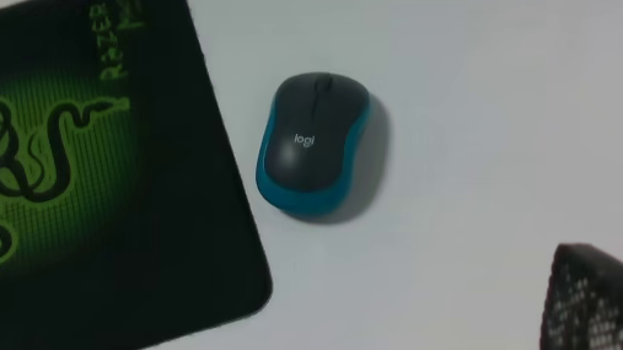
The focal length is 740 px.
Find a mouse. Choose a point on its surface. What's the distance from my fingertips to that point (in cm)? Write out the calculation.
Where the fingertips would meet: at (257, 309), depth ≈ 12.0 cm
Mouse: at (320, 113), depth ≈ 41.2 cm
Ahead = object depth − fingertip depth = 41.2 − 12.0 = 29.2 cm
Right of the fingertips ≈ 4.6 cm
Down from the fingertips ≈ -3.4 cm
Straight-line distance = √(ahead² + right² + down²) = √(29.2² + 4.6² + (-3.4)²) = 29.8 cm
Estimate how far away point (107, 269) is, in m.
0.418
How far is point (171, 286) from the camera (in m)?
0.407
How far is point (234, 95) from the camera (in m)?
0.471
